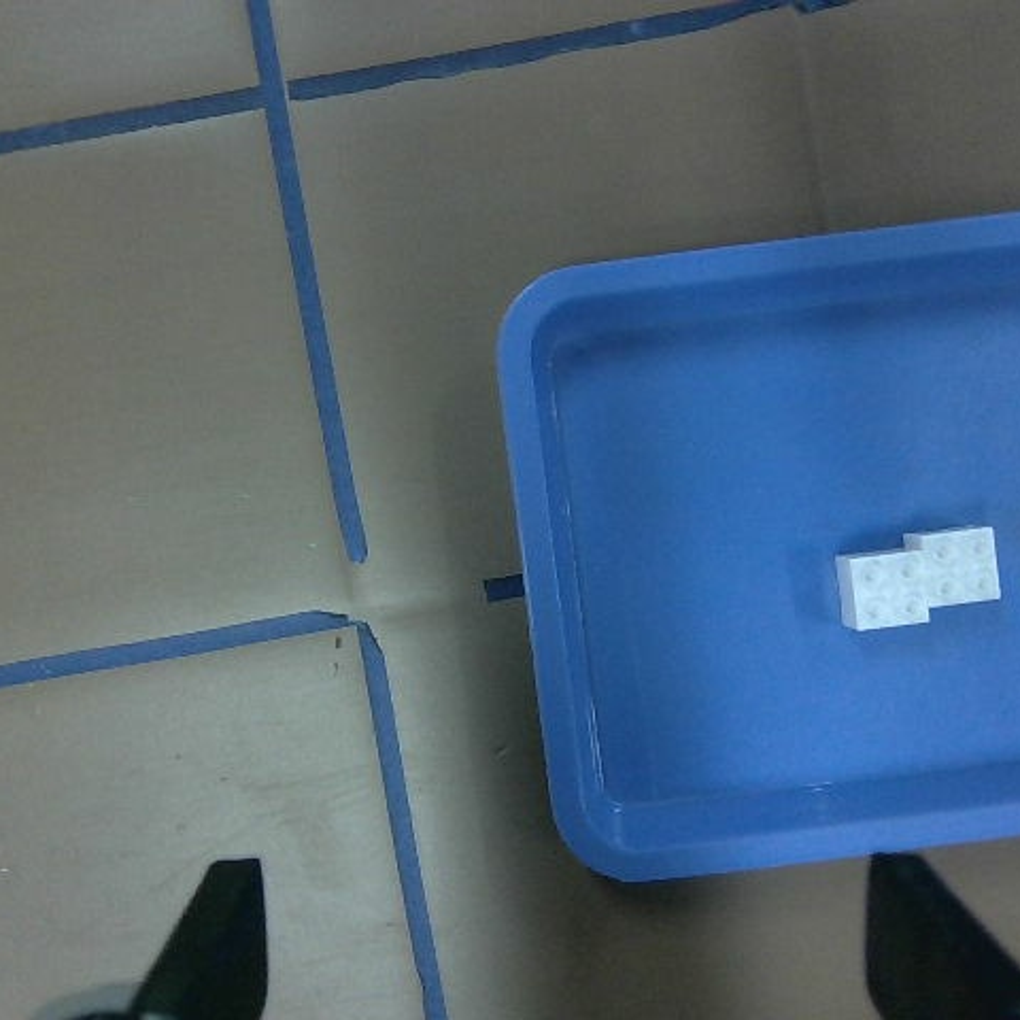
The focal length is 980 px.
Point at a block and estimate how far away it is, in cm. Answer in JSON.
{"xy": [882, 593], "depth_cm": 43.1}
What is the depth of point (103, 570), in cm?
45.3
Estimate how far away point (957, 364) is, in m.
0.448
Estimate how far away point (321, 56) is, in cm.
44.8
